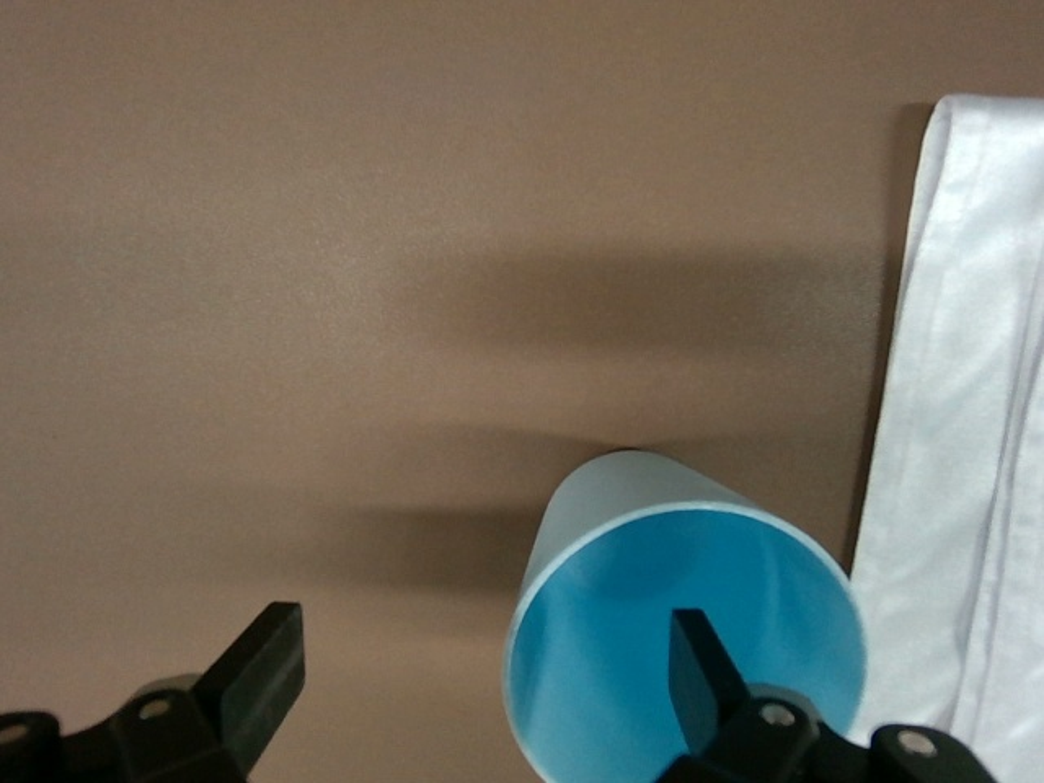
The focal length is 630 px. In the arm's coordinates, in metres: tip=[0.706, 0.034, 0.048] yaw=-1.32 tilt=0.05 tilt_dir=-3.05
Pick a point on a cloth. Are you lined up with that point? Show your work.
Cloth: pixel (948, 575)
Where the gripper would land: (497, 563)
Gap right in the image ≈ 0.151 m
Gap up in the image ≈ -0.006 m
Image right, in the arm's axes = (cos(yaw), sin(yaw)) = (cos(-1.32), sin(-1.32)) = (0.248, -0.969)
Image up, in the arm's axes = (-sin(yaw), cos(yaw)) = (0.969, 0.248)
Move = gap right × image right + gap up × image up = 0.151 × (0.248, -0.969) + (-0.006) × (0.969, 0.248) = (0.032, -0.148) m
Target = tip + move = (0.706, 0.034) + (0.032, -0.148) = (0.738, -0.114) m
Distance to move = √(0.032² + (-0.148)²) = 0.151 m
Lined up (within 0.02 m)? 0.151 ≥ 0.02, so no
